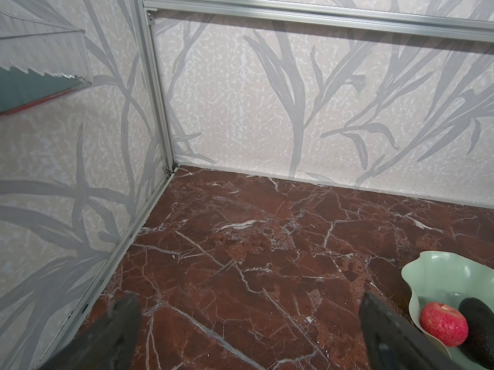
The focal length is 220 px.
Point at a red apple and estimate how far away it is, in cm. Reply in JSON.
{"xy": [442, 321], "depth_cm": 34.5}
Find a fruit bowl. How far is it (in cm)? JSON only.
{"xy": [445, 278], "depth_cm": 42.4}
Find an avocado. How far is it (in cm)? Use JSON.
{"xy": [486, 347], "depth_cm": 32.7}
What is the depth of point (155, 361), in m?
0.328
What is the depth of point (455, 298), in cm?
42.0
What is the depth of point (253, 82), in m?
0.559
